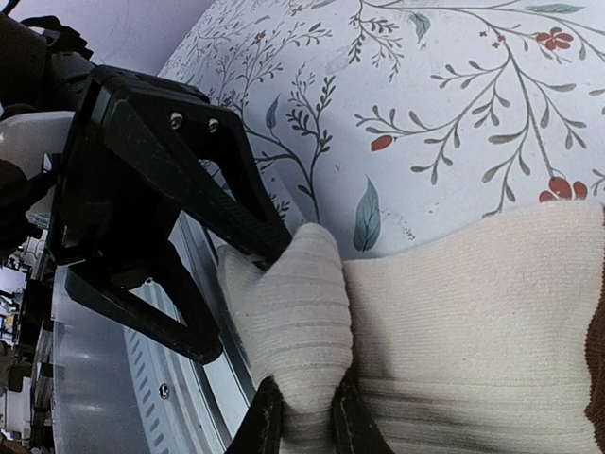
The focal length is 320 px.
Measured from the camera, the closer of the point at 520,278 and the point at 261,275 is the point at 520,278.
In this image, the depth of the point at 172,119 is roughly 10.4cm.
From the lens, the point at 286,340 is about 8.5cm away.
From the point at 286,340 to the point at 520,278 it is 6.9cm.
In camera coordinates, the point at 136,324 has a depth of 12.1cm.
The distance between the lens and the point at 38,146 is 10.4cm.
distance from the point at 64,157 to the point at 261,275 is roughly 10.0cm
